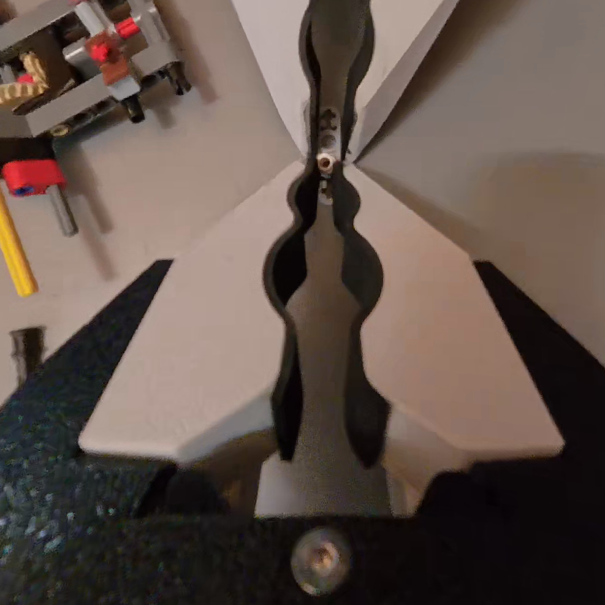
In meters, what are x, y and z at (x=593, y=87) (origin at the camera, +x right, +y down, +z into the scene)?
(0.093, -0.070, 0.144)

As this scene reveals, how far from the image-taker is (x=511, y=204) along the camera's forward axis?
148 millimetres

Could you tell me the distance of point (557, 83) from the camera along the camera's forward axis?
145mm

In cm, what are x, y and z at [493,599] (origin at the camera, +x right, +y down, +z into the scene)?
(1.8, 2.7, 5.2)

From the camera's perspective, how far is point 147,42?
0.459 ft

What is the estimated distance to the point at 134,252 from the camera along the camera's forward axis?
0.160 meters

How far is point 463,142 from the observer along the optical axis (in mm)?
149

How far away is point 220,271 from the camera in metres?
0.095

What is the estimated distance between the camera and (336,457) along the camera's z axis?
15.8 cm

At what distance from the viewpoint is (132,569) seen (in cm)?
5.5

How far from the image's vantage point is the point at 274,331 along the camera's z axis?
0.083m
